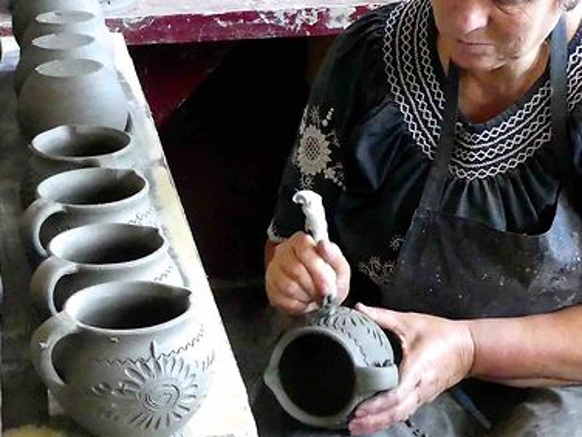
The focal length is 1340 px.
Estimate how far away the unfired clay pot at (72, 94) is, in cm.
183.4
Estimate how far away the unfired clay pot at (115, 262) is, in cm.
138.5
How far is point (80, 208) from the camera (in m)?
1.520
